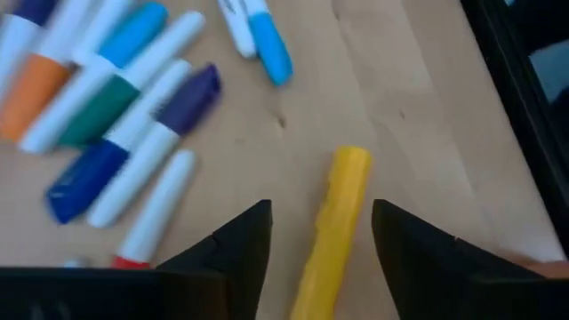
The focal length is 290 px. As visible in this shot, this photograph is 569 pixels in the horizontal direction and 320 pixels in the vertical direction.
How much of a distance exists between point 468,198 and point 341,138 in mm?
84

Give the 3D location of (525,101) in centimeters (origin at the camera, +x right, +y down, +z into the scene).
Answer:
(15.6, -4.0, 18.6)

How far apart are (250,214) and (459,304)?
0.187ft

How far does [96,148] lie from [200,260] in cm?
9.1

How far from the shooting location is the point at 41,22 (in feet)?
0.414

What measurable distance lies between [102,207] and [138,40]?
3.08 inches

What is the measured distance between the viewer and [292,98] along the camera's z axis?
0.508ft

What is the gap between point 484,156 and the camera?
0.175 m

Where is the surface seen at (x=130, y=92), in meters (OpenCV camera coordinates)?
(-0.071, -0.032, 0.129)

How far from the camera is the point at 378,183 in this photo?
0.510 ft

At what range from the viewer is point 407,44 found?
0.180 metres

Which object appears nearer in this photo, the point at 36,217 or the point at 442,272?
the point at 442,272

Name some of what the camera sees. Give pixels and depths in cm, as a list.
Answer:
- purple-capped marker (170, 120): 13.0 cm
- yellow marker (337, 223): 13.2 cm

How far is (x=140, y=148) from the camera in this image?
124mm

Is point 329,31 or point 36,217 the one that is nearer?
point 36,217

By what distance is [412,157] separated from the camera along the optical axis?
6.44 inches

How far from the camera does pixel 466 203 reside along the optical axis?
165 mm

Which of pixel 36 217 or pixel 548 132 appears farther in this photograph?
pixel 548 132
